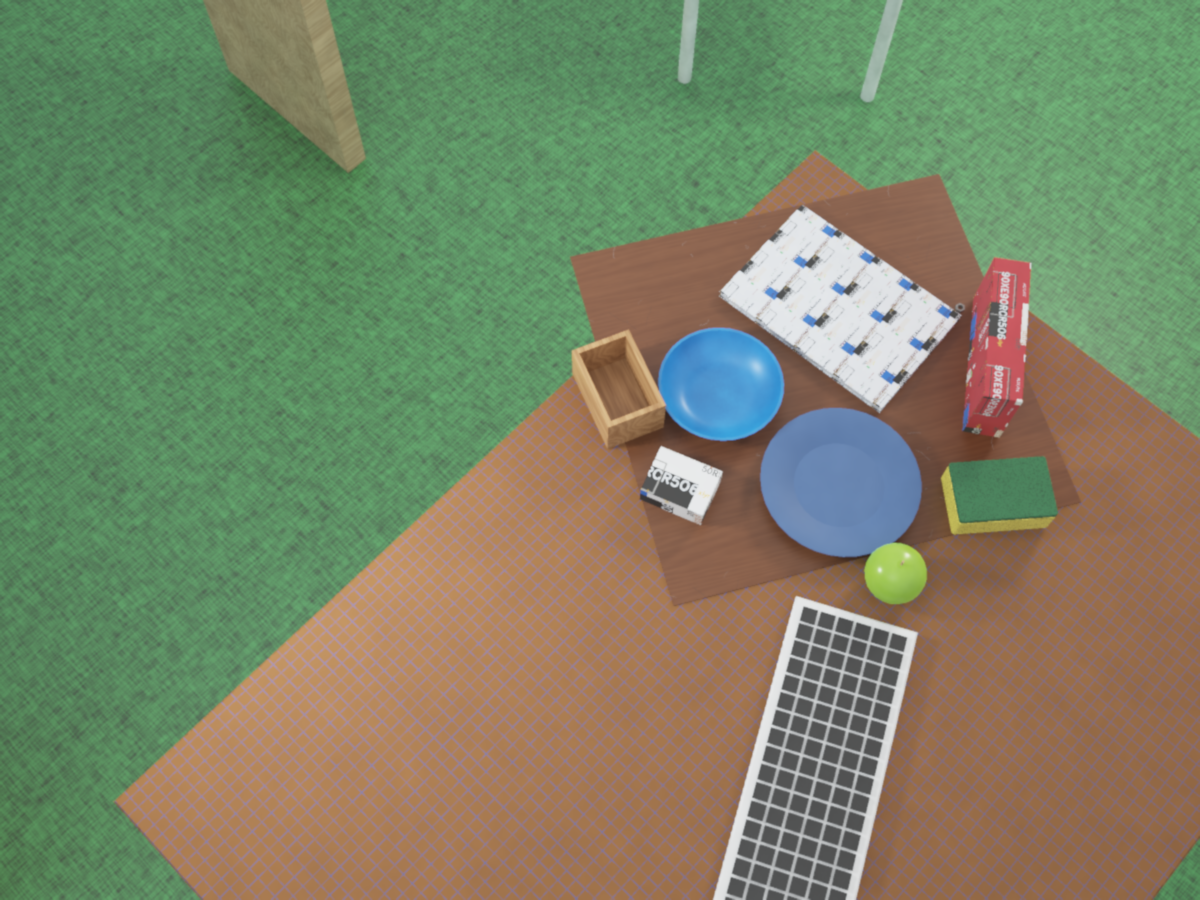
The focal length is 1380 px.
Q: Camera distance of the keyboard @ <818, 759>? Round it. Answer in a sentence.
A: From where the picture was taken, the keyboard @ <818, 759> is about 1.4 metres away.
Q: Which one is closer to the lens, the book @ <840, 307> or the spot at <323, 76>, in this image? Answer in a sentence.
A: When the book @ <840, 307> and the spot at <323, 76> are compared by distance to the camera, the closer is the book @ <840, 307>.
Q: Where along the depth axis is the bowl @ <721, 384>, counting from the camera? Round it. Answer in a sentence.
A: From where the picture was taken, the bowl @ <721, 384> is about 1.6 metres away.
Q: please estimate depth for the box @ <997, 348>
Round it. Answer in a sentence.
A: The range from the camera to the box @ <997, 348> is 1.5 metres.
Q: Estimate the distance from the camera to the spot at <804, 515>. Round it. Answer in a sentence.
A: From the lens, the spot at <804, 515> is about 1.5 metres away.
